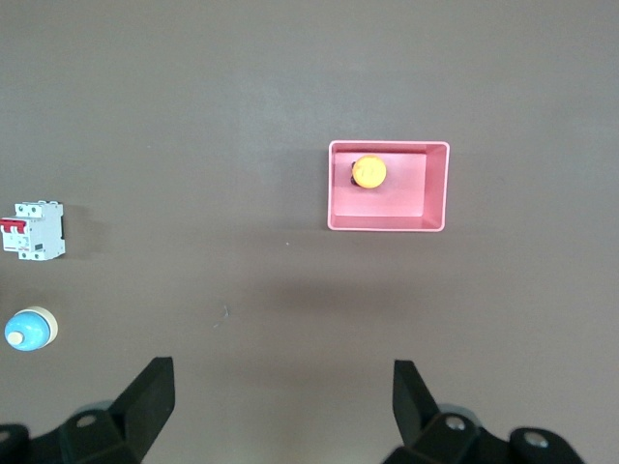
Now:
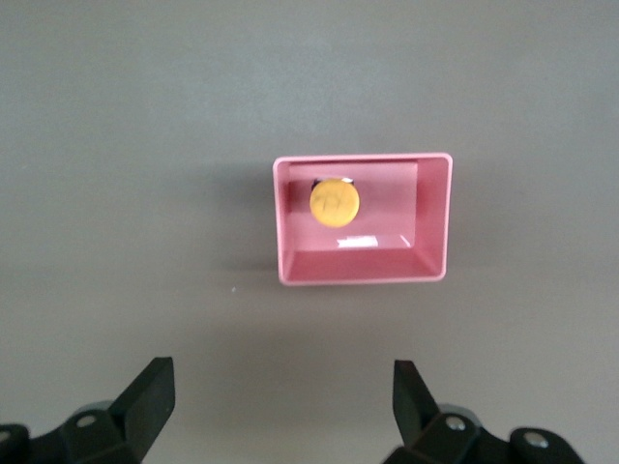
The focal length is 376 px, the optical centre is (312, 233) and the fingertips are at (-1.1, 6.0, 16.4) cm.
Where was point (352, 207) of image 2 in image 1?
[381, 175]
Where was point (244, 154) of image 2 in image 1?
[303, 143]
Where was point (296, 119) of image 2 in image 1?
[341, 120]
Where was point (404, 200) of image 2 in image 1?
[416, 180]
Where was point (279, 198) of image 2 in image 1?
[331, 167]
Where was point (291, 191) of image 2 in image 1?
[336, 170]
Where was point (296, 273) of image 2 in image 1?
[339, 222]
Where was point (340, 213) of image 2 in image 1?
[373, 178]
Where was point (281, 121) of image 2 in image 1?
[331, 121]
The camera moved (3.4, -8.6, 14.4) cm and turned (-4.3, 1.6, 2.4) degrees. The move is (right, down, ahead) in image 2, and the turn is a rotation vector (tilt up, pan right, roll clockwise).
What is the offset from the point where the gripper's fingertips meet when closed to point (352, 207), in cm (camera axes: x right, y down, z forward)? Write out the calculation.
Match in image 1: (381, 175)
Lens distortion: small
Corrected for the turn = (381, 175) rotated by (4.3, -1.6, -2.4) degrees = (368, 143)
Disparity in y = 143 − 207 = -64 px
Pixels from centre = 143 − 233 = -90 px
Depth = (focal length × move down − pixels from centre × move ahead) / disparity = (376 × (-8.6) − (-90) × 14.4) / (-64) = (-3233.6 − (-1296)) / (-64) = -1937.6 / (-64) = 30.3 cm
Right of the camera = (x − centre x) × depth / focal length = (352 − 312) × 30.3 / 376 = 3.2 cm
Down from the camera = (y − centre y) × depth / focal length = (207 − 233) × 30.3 / 376 = -2.1 cm
From the fingertips = (right, down, depth) − fingertips = (3.2, -2.1, 30.3) − (-1.1, 6.0, 16.4) = (4.3, -8.1, 13.9) cm
Between the fingers? no
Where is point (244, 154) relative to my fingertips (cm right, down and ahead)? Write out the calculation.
Match in image 1: (303, 143)
Lens distortion: small
Corrected for the turn = (303, 143) rotated by (4.3, -1.6, -2.4) degrees = (288, 113)
Disparity in x = 288 − 244 = 44 px
Pixels from centre = 288 − 312 = -24 px
Depth = (focal length × move right − pixels from centre × move ahead) / disparity = (376 × 3.4 − (-24) × 14.4) / 44 = (1278.4 − (-345.6)) / 44 = 1624 / 44 = 36.9 cm
Right of the camera = (x − centre x) × depth / focal length = (244 − 312) × 36.9 / 376 = -6.7 cm
Down from the camera = (y − centre y) × depth / focal length = (154 − 233) × 36.9 / 376 = -7.8 cm
From the fingertips = (right, down, depth) − fingertips = (-6.7, -7.8, 36.9) − (-1.1, 6.0, 16.4) = (-5.6, -13.8, 20.5) cm
Between the fingers? no
